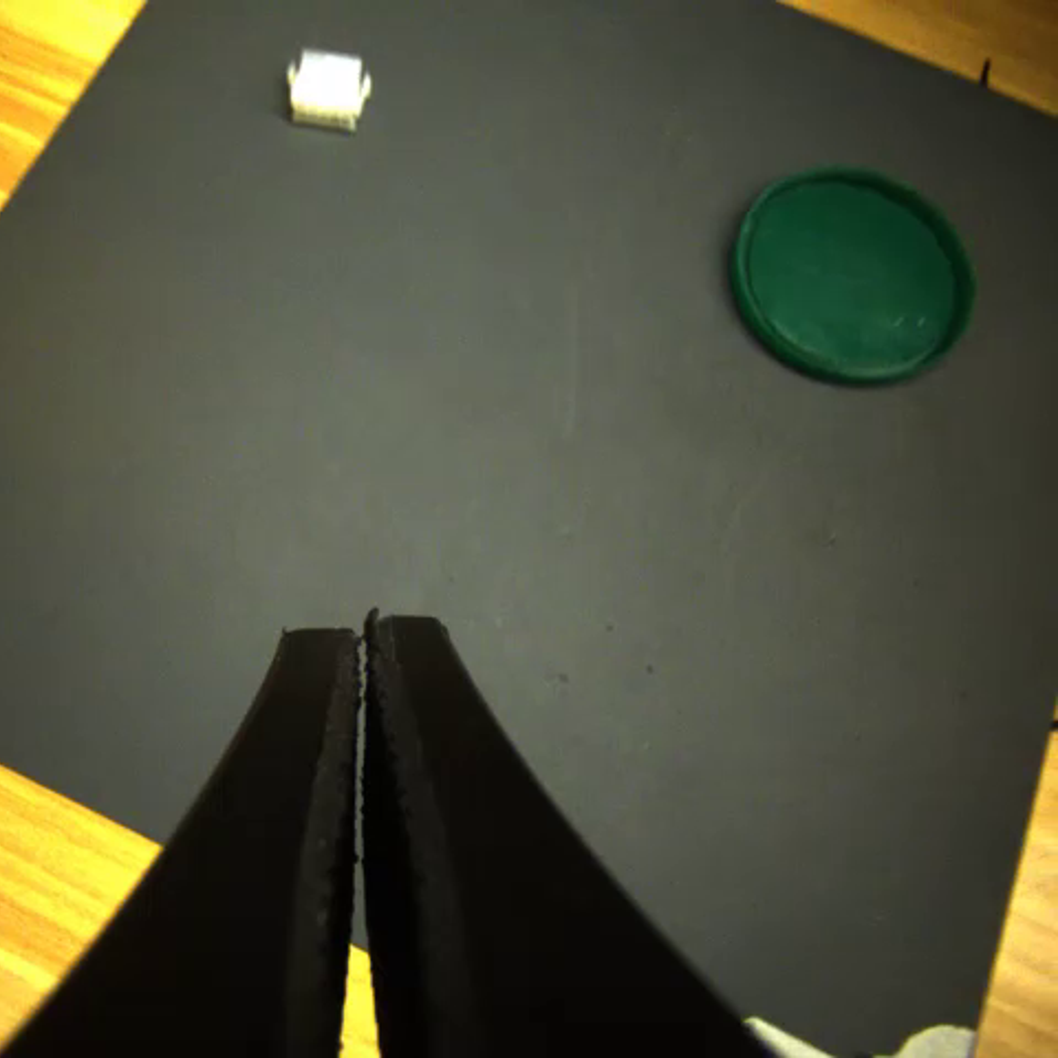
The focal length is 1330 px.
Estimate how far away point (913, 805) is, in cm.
35.1
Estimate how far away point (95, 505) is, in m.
0.36
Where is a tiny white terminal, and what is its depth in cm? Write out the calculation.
Position in the image: (327, 91)
Edges: (288, 84), (369, 96)
Span in pixels = sqrt((369 - 288)^2 + (96 - 84)^2) = 82 px
Real span: about 2.5 cm
Depth = focal length * real span / span in pixels = 1330 * 2.5 / 82 = 40.5 cm
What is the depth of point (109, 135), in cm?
40.5
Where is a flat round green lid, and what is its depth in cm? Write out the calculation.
Position in the image: (854, 274)
Edges: (742, 223), (960, 332)
Span in pixels = sqrt((960 - 742)^2 + (332 - 223)^2) = 244 px
Real span: about 7.0 cm
Depth = focal length * real span / span in pixels = 1330 * 7.0 / 244 = 38.2 cm
